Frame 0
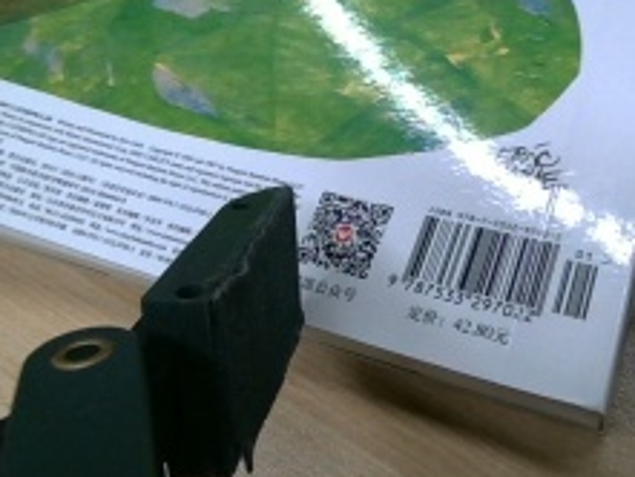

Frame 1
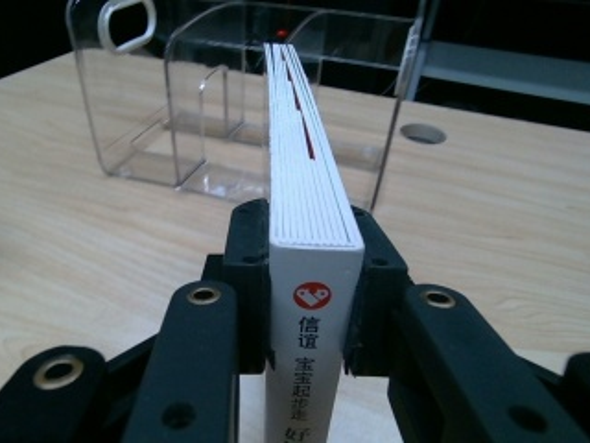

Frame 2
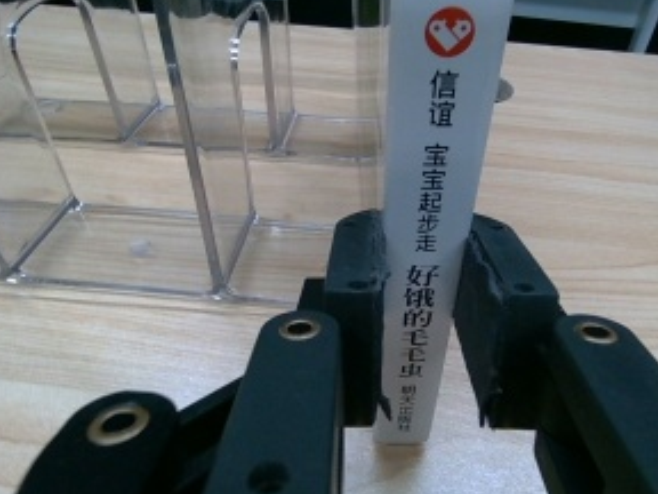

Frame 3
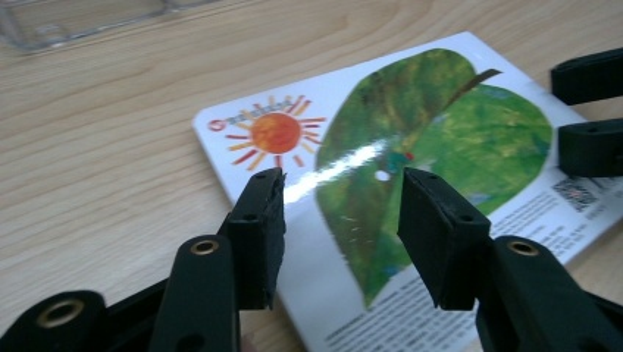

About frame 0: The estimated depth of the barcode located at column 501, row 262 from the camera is 0.088m.
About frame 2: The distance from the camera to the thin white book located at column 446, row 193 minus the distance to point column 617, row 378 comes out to 0.024m.
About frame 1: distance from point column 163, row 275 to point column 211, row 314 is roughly 0.214m
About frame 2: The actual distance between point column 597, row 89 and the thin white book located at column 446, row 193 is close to 0.300m.
